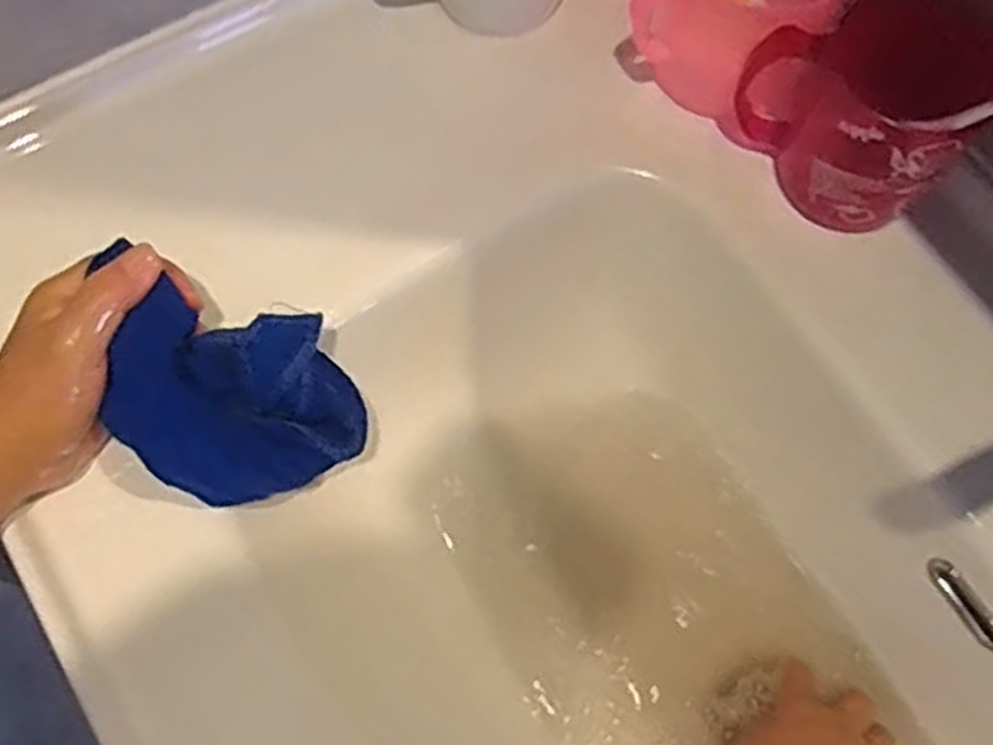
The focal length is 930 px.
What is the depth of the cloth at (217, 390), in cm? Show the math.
Endpoints: (98, 409), (366, 408)
Real size ≈ 12.5 cm
Size in the image = sqrt((366 - 98)^2 + (409 - 408)^2) = 268 px
Depth = focal length * real size / size in the image = 930 * 12.5 / 268 = 43.4 cm
